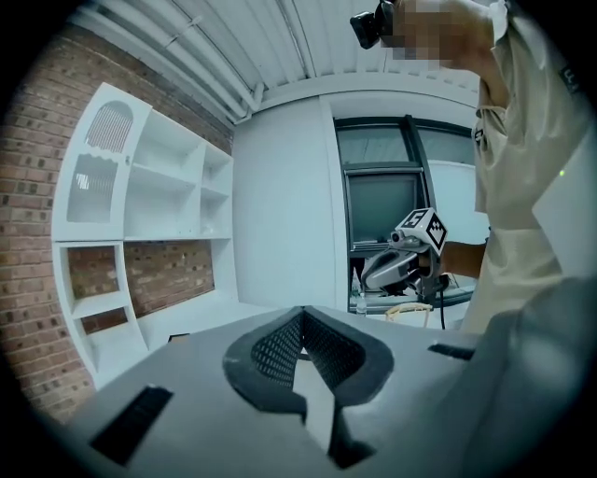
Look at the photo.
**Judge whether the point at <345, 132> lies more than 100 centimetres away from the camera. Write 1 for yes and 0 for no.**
1

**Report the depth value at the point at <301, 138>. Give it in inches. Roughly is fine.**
The camera is 47 inches from the point at <301, 138>.

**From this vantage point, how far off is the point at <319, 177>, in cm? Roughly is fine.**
Its depth is about 116 centimetres.

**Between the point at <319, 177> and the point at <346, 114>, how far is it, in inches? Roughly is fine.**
About 39 inches, straight-line.

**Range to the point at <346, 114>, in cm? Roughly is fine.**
Its depth is about 128 centimetres.

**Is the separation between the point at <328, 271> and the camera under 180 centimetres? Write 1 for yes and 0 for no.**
1

